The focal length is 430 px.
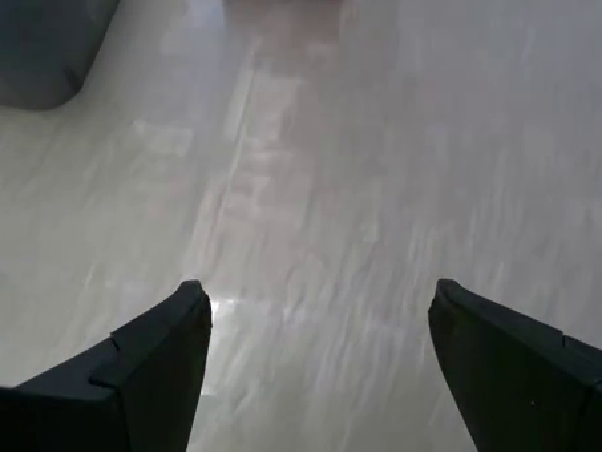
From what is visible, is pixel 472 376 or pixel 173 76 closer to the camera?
pixel 472 376

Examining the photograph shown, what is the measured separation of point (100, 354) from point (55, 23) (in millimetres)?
212

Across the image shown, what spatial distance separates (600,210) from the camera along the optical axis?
0.260m

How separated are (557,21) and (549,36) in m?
0.017

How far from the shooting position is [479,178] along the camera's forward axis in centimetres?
26.3

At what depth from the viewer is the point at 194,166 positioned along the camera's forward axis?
0.252 metres

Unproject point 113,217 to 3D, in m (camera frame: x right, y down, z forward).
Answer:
(-0.105, -0.005, 0.235)

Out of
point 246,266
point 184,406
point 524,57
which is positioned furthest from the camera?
point 524,57

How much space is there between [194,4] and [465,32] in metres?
0.196

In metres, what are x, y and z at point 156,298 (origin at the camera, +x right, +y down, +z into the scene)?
(-0.075, 0.037, 0.218)

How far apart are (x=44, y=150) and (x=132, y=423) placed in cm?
23.6

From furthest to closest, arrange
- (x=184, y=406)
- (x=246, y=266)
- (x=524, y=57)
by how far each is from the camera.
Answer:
1. (x=524, y=57)
2. (x=246, y=266)
3. (x=184, y=406)

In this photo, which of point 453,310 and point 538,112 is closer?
point 453,310

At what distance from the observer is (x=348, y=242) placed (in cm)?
23.9

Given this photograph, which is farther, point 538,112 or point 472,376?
point 538,112

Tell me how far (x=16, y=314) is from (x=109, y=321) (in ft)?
0.157

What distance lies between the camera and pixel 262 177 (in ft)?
0.828

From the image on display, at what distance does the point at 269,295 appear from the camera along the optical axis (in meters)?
0.224

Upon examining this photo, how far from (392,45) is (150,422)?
296mm

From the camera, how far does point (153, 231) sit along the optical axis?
0.765 ft

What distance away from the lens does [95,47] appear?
25.6 cm

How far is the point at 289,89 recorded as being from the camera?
281 mm

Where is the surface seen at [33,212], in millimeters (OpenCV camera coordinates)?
(-149, -8, 232)
